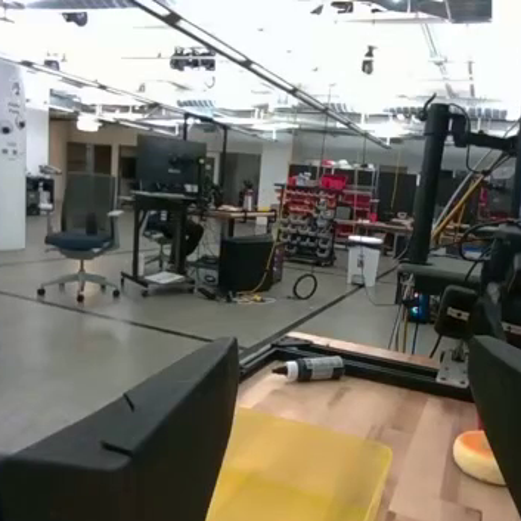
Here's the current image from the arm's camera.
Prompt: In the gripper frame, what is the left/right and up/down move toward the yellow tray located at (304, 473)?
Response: 0.8 inches left, 12.1 inches down

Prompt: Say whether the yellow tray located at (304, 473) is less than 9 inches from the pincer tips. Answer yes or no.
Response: No

